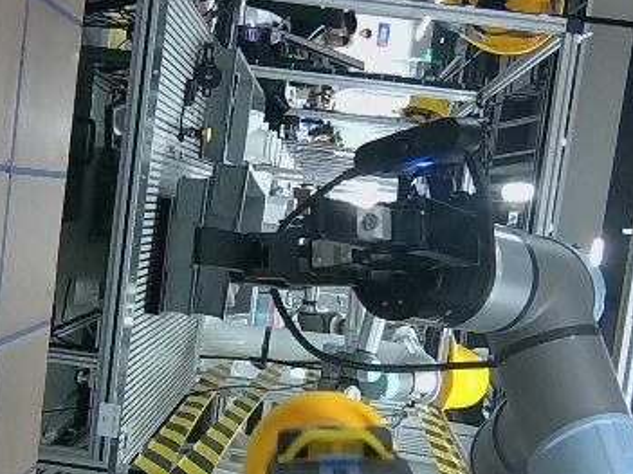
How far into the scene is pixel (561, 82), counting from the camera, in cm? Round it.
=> 226
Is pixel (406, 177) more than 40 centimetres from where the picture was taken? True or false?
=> true
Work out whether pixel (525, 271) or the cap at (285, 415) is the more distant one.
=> pixel (525, 271)
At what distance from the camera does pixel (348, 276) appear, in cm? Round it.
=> 49
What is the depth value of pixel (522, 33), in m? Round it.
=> 2.38
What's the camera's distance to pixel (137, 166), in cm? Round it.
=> 199
